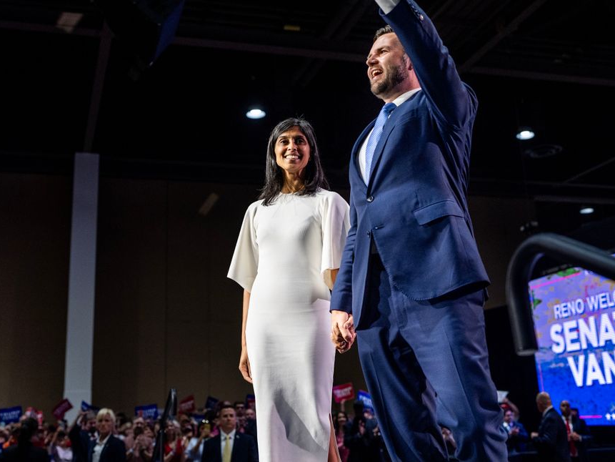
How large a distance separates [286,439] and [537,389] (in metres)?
10.7

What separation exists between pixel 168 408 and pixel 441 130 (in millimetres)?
3175

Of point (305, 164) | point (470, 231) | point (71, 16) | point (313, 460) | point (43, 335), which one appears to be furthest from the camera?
point (43, 335)

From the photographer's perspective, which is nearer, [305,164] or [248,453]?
[305,164]

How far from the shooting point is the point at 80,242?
1198 centimetres

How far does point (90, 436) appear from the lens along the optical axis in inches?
320

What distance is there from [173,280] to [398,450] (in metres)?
11.7

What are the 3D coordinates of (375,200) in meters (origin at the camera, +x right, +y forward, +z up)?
(0.16, 1.72, 0.07)

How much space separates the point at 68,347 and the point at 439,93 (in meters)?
11.1

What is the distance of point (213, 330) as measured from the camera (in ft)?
42.6

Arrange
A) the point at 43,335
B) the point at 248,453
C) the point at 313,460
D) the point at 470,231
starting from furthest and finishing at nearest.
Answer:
the point at 43,335 → the point at 248,453 → the point at 313,460 → the point at 470,231

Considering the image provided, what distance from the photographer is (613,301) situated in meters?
8.98

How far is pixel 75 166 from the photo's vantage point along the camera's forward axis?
1217 cm

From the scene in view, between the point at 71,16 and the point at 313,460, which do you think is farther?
the point at 71,16

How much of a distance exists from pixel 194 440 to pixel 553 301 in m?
5.37

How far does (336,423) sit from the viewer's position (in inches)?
374

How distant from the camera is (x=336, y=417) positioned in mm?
9883

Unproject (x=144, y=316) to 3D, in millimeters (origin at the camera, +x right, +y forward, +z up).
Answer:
(-2817, 12647, -1477)

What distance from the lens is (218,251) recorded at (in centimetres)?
1332

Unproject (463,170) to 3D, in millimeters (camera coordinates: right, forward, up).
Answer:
(382, 1771, 148)

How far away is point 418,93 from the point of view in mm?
1798

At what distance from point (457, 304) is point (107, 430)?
627 centimetres

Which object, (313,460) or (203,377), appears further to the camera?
(203,377)
